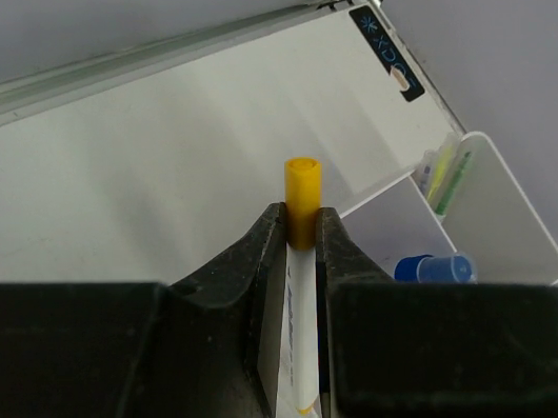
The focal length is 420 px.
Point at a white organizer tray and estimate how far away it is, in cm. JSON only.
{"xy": [516, 206], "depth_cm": 23.8}
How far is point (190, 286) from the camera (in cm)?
7.6
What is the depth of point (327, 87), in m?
0.371
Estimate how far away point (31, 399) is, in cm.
2.9
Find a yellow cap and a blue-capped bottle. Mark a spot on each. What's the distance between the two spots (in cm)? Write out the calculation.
Yellow cap: at (302, 188), depth: about 13.2 cm
Blue-capped bottle: at (432, 270), depth: about 20.4 cm
Offset in the image plane: about 7.5 cm
Depth offset = 20.4 - 13.2 = 7.2 cm
Total distance = sqrt(offset in the image plane^2 + depth offset^2) = sqrt(7.5^2 + 7.2^2) = 10.4 cm
